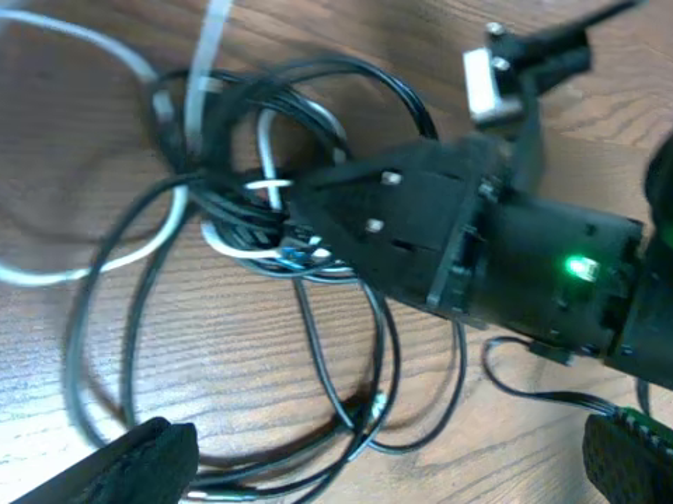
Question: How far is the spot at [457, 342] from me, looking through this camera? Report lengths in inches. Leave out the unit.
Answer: 13

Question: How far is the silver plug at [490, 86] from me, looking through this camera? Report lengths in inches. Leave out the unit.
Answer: 8

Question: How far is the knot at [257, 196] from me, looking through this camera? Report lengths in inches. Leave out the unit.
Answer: 9

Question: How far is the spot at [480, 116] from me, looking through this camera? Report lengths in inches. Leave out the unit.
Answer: 8

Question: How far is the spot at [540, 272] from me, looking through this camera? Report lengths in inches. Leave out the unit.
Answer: 6

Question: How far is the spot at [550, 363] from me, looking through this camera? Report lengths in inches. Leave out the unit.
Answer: 15

